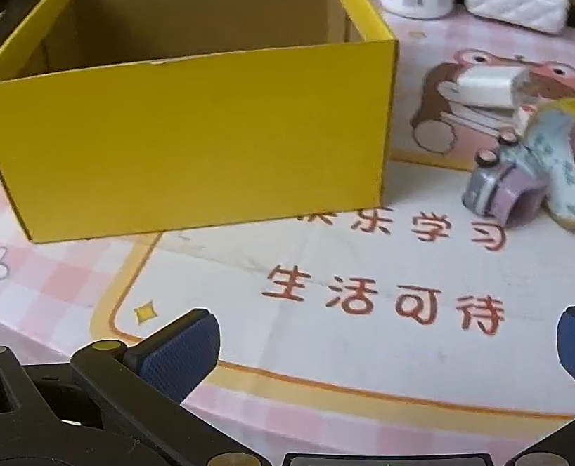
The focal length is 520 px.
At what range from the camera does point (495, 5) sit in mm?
543

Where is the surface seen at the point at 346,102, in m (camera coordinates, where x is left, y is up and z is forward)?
(-0.031, 0.071, 0.278)

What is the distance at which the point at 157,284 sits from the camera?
11.88 inches

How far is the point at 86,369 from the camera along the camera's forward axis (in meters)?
0.092

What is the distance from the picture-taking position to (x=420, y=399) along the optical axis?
243 mm

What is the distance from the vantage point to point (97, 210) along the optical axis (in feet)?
1.003

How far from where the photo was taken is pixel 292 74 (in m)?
0.260

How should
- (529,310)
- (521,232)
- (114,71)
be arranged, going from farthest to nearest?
(521,232) → (529,310) → (114,71)

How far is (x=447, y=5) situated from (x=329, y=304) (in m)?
0.445

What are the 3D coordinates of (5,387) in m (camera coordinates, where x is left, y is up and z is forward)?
(0.053, -0.029, 0.084)

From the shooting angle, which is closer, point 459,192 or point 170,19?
point 459,192

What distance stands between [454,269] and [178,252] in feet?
0.547

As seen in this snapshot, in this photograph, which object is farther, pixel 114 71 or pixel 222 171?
pixel 222 171

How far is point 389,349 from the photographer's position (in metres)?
0.265

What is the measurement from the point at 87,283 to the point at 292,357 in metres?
0.133

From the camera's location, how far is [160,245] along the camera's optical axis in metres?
0.322

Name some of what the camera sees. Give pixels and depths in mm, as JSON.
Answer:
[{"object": "yellow cardboard box", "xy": [192, 137], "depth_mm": 277}]

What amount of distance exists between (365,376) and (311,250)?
90mm
